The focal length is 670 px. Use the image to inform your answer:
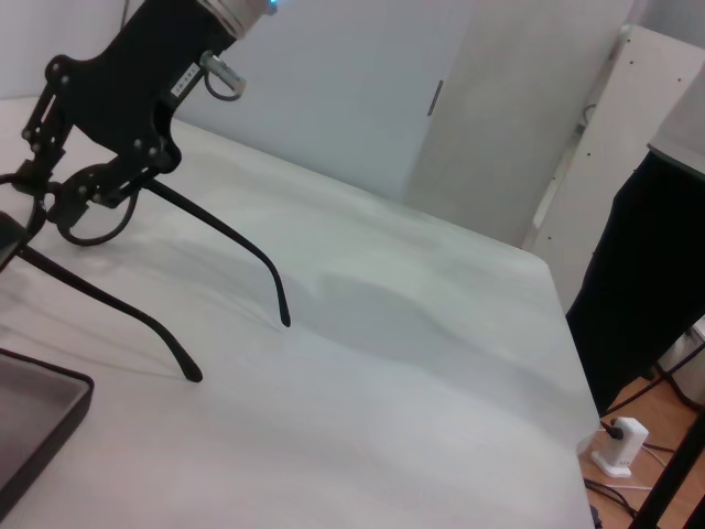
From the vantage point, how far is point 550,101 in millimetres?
1748

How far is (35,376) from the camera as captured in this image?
0.284 meters

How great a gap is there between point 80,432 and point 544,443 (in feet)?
0.854

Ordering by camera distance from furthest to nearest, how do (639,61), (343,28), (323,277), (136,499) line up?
(639,61) > (343,28) > (323,277) > (136,499)

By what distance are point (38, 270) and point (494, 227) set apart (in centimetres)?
159.9

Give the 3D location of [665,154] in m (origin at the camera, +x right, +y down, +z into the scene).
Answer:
(0.439, -0.155, 0.929)

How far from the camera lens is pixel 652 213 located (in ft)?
3.171

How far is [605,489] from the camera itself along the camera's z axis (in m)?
1.607

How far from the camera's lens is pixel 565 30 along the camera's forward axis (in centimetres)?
167.2

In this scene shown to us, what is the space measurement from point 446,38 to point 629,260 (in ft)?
1.518

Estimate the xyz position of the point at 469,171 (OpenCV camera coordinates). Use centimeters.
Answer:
(33.3, -25.9, 179.8)

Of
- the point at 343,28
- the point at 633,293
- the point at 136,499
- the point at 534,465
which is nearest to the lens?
the point at 136,499

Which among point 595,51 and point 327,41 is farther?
point 595,51

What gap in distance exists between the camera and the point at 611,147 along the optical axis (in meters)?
1.722

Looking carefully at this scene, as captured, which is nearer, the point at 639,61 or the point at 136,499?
the point at 136,499

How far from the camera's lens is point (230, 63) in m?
0.819

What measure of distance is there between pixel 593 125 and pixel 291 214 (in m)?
1.326

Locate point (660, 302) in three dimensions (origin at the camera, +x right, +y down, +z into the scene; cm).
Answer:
(46.7, 5.1, 100.4)

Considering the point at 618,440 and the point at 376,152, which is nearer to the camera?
the point at 376,152

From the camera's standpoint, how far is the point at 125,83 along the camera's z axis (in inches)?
14.24

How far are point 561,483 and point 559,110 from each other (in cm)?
155.2

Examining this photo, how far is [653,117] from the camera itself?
166.9 cm

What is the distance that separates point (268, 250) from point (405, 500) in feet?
0.907
